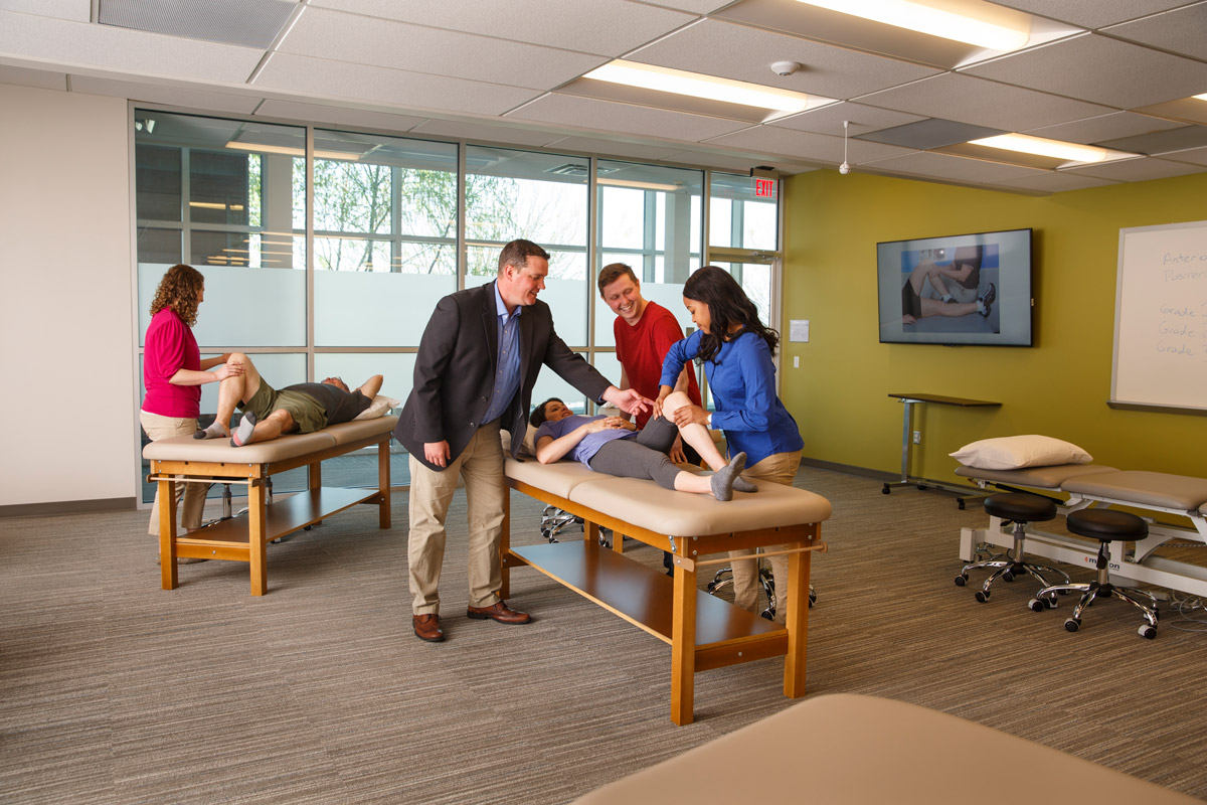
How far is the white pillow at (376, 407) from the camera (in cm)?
512.1
